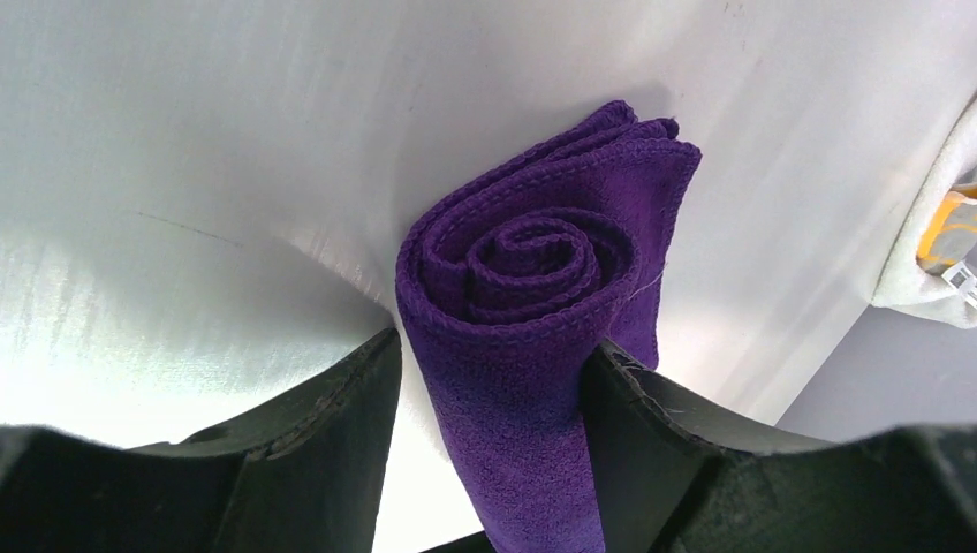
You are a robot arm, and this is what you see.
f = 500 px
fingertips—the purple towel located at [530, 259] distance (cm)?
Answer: About 3.2 cm
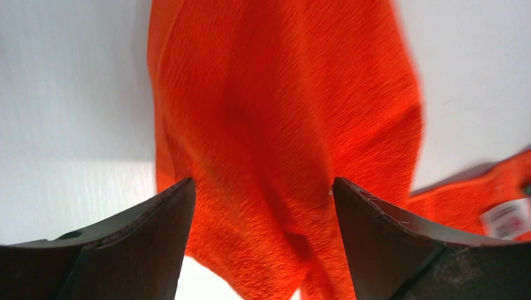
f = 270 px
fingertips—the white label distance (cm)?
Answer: About 22.8 cm
